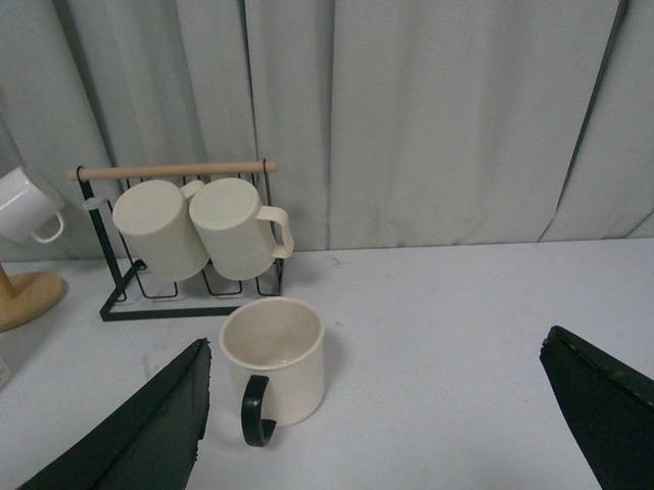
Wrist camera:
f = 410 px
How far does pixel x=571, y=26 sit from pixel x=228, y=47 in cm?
The estimated distance from pixel x=571, y=26 to pixel x=228, y=47 is 39.1cm.
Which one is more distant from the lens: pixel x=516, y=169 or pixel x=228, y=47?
In terms of distance to the camera, between pixel x=516, y=169 and pixel x=228, y=47 the larger belongs to pixel x=516, y=169.
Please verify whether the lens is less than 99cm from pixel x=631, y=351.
yes
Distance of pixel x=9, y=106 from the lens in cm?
The distance from the camera to pixel x=9, y=106 comes out to 48.9cm.
